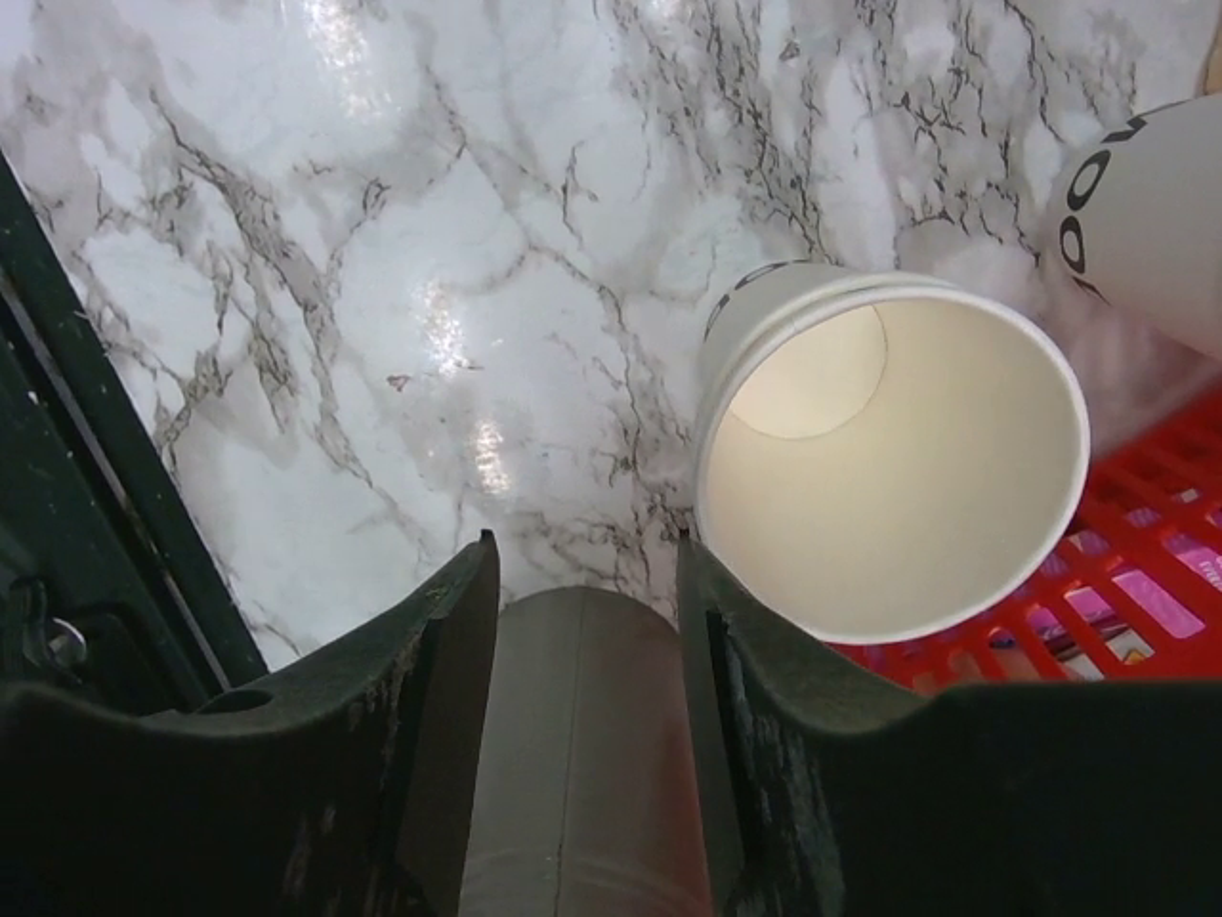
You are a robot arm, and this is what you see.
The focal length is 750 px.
What's the actual width across the white paper cup located at (842, 449)? Give it in mm.

~87 millimetres

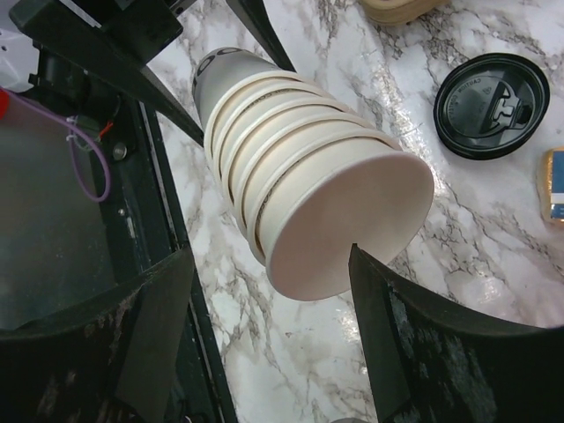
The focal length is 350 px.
What's the actual width across the black lid located at (492, 100)? Give it in mm.

~92 millimetres

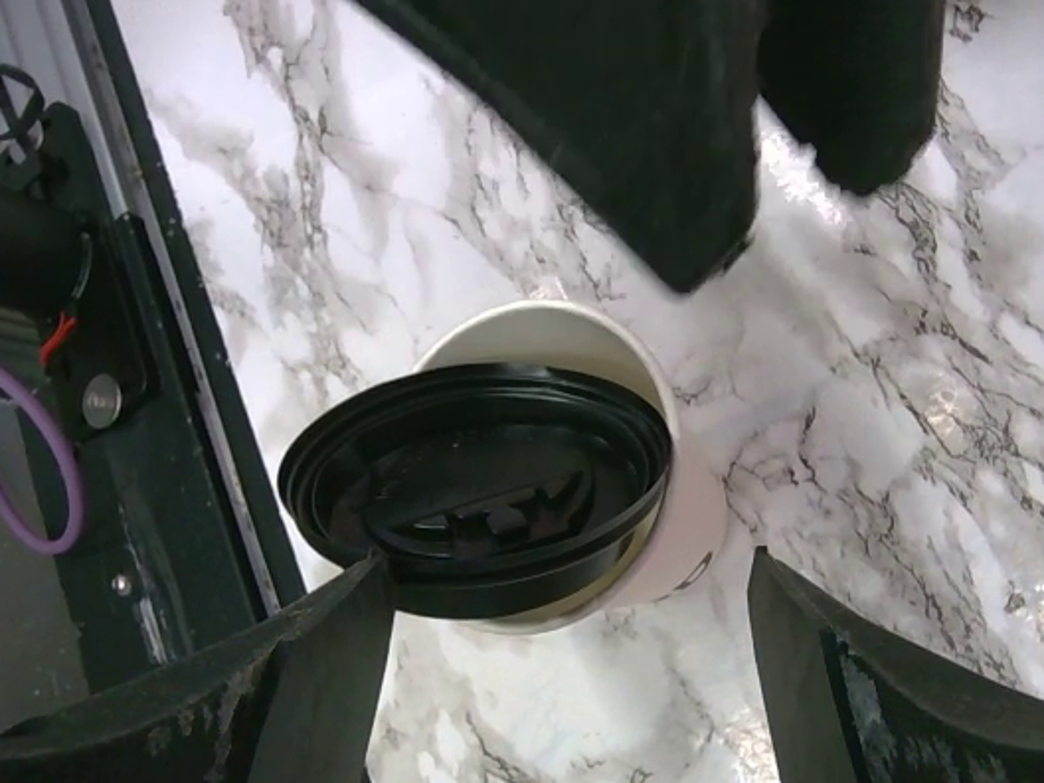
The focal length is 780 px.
What's the actual width across the lid located at (501, 483)? Give it in mm.

~89 millimetres

